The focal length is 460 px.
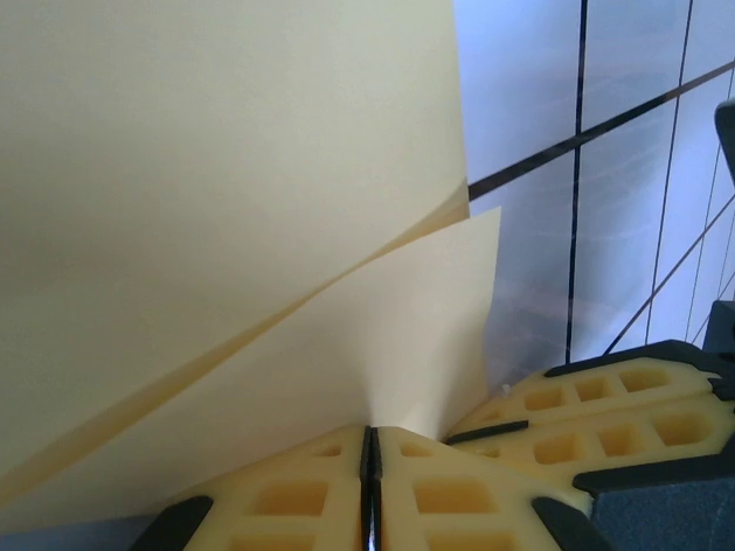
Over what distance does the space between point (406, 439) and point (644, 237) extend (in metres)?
0.177

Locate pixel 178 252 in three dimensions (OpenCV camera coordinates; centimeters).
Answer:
(-2.5, -0.3, 6.1)

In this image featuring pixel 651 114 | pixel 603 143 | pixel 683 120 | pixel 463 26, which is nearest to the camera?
pixel 463 26

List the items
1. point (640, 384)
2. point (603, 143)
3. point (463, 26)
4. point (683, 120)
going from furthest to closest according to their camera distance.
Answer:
point (683, 120)
point (603, 143)
point (640, 384)
point (463, 26)

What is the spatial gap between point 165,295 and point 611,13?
0.487 ft

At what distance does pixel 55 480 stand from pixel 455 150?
3.45 inches

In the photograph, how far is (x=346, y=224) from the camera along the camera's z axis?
0.081 meters

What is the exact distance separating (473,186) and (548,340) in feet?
0.244

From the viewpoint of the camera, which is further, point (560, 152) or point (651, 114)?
point (651, 114)

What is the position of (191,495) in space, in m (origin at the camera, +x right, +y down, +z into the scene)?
(-0.026, 0.032, 0.067)

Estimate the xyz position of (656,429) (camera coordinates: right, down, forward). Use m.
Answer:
(0.062, 0.033, 0.098)

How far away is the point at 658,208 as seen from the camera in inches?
8.41

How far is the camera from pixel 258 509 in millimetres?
65

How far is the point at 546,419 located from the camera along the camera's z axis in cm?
11.1

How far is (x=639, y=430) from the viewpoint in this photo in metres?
0.097

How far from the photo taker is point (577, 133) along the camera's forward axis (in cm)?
13.8

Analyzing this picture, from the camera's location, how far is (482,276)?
11.5cm

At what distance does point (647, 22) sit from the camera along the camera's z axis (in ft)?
0.515

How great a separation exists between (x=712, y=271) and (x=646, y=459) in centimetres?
33.4

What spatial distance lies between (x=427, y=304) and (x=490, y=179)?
34 mm

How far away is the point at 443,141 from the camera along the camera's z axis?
9.4 centimetres

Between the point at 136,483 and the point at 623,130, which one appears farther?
the point at 623,130

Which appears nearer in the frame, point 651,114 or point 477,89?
point 477,89
